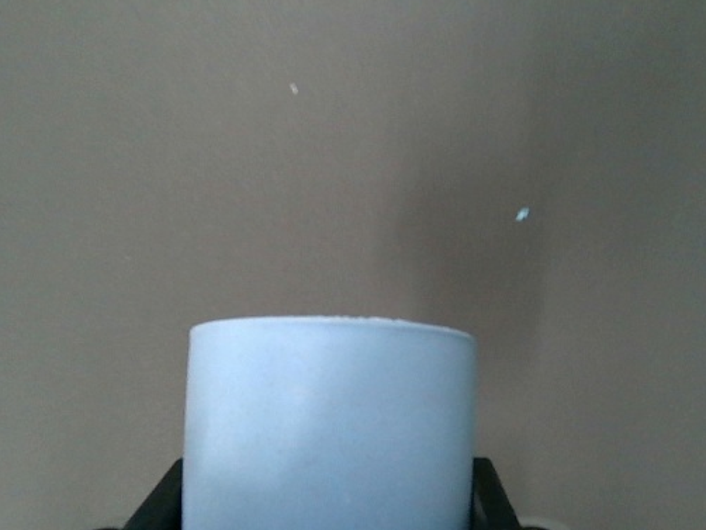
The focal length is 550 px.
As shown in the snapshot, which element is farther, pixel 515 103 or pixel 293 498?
pixel 515 103

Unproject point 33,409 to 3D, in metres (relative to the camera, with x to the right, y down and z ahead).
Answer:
(-0.198, 0.090, 0.332)

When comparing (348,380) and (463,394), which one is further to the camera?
(463,394)

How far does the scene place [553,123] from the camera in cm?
32.7

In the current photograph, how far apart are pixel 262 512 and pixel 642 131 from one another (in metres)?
0.317

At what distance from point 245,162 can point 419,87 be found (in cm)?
11.4

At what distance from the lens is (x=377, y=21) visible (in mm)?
333

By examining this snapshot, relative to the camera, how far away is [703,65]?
325 millimetres

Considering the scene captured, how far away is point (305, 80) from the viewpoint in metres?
0.334

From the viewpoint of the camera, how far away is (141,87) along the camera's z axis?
0.337 metres

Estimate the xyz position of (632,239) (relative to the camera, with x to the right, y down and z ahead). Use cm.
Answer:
(16.7, -1.5, 32.3)

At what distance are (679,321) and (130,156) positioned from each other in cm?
34.6

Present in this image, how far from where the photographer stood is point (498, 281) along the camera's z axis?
0.325 meters

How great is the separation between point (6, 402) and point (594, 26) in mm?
425

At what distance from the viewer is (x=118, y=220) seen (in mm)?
335

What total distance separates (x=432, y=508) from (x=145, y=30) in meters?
0.331

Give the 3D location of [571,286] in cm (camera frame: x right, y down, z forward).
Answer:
(13.1, 1.3, 32.3)

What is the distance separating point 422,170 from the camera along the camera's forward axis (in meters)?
0.329

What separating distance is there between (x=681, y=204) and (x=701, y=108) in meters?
0.058

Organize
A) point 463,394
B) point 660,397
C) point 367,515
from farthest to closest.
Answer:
point 660,397
point 463,394
point 367,515

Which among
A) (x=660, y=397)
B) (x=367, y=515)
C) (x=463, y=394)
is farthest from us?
(x=660, y=397)

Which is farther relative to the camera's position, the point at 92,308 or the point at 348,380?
the point at 92,308

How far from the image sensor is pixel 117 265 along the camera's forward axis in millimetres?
334
